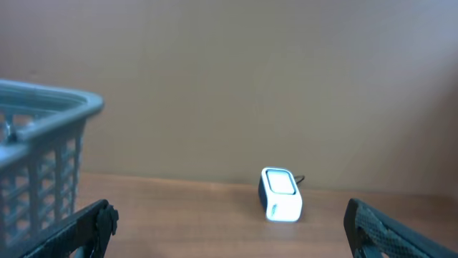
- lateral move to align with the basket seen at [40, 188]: left: 17.8 centimetres
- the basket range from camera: 21.7 centimetres
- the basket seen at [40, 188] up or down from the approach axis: down
